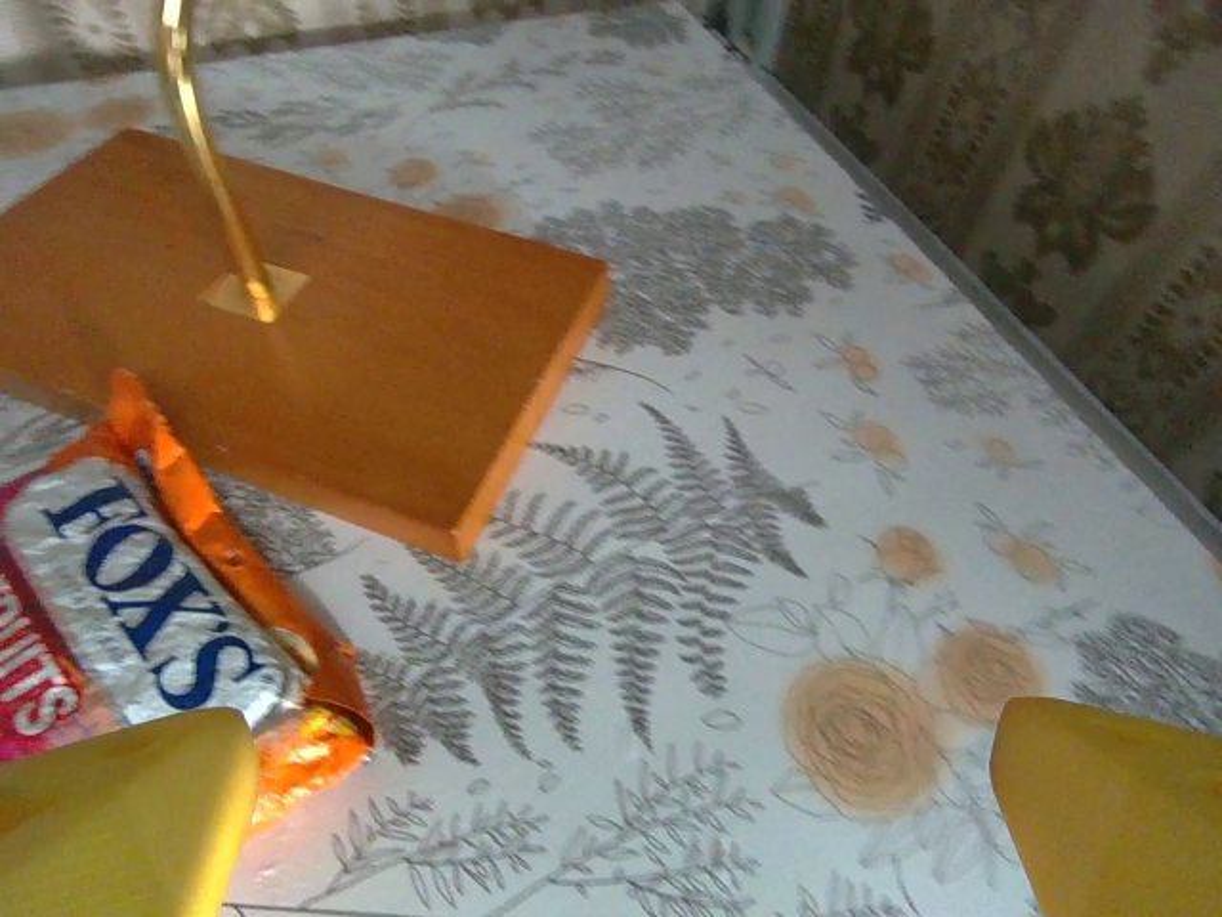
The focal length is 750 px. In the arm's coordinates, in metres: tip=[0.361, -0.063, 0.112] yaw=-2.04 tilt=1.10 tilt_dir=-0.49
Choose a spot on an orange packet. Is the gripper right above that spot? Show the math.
Orange packet: pixel (155, 612)
Where the gripper would land: (606, 874)
Error right in the picture ≈ -0.106 m
Error up in the picture ≈ 0.050 m
Picture right, in the arm's axes = (cos(yaw), sin(yaw)) = (cos(-2.04), sin(-2.04)) = (-0.452, -0.892)
Picture up, in the arm's axes = (-sin(yaw), cos(yaw)) = (0.892, -0.452)
Move = error right × picture right + error up × picture up = -0.106 × (-0.452, -0.892) + 0.050 × (0.892, -0.452) = (0.093, 0.072) m
Target = tip + move = (0.361, -0.063) + (0.093, 0.072) = (0.454, 0.009) m
Length of the move = √(0.093² + 0.072²) = 0.118 m
Lined up (within 0.02 m)? 0.118 ≥ 0.02, so no
